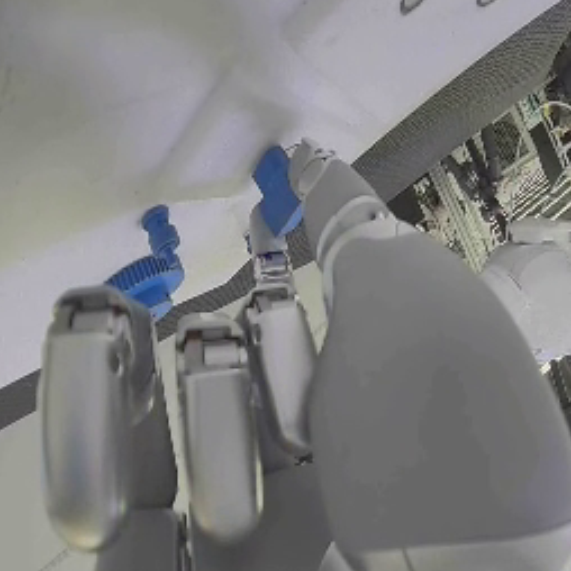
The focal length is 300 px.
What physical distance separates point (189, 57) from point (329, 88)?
6.8cm

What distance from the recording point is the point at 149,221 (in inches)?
5.29

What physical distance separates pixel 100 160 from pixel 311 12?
7.5 cm

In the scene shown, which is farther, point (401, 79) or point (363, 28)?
point (401, 79)

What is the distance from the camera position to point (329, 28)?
3.42 inches

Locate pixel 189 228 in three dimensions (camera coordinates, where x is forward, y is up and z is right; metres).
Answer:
(0.173, 0.026, -0.056)

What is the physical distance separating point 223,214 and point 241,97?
90 mm

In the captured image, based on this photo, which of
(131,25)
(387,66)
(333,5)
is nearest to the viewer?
(131,25)

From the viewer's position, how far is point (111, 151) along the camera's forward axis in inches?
3.43

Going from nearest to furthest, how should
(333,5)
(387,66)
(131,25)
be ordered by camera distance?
1. (131,25)
2. (333,5)
3. (387,66)

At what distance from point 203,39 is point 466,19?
0.125 meters

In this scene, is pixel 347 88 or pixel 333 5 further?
pixel 347 88

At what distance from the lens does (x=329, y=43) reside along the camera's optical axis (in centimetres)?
9.4

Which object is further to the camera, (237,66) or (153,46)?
(237,66)

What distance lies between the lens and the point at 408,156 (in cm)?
34.9

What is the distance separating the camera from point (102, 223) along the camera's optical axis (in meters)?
0.115

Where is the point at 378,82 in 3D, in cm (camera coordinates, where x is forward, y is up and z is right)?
(13.5, 8.3, 4.4)

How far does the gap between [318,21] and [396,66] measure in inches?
2.62

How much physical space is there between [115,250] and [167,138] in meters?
0.064

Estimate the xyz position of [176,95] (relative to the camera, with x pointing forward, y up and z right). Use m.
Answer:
(0.085, 0.046, -0.035)

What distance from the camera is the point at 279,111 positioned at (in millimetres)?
120

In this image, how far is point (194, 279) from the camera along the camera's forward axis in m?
0.265

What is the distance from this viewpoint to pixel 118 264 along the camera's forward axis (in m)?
0.153
